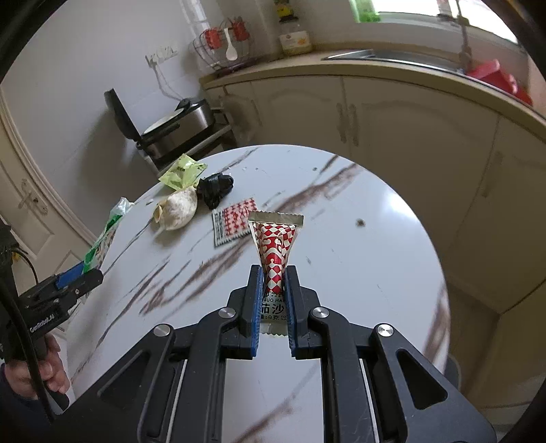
Relative to the spot at x=315, y=246, the spot at x=326, y=86 is further back by 30.3 cm.
Seen from the camera, the lime-green packet near x=182, y=171 lies at a depth of 37.6 cm.
The depth at the flat red-checked sachet near x=235, y=222 is 25.7 cm.
The distance between the camera and the round marble-look table near x=358, y=211 comes out to 21.3 cm.
The distance from the camera to the pale wrapper near x=177, y=208 is 27.2 cm.
Depth comparison of the crumpled black bag near x=215, y=189 and the spot at x=128, y=229: the farther is the spot at x=128, y=229.
Between the spot at x=387, y=266 and the spot at x=288, y=52, the lens is nearest to the spot at x=387, y=266.
From where the picture was taken, the spot at x=116, y=305 is about 22.4 cm away.
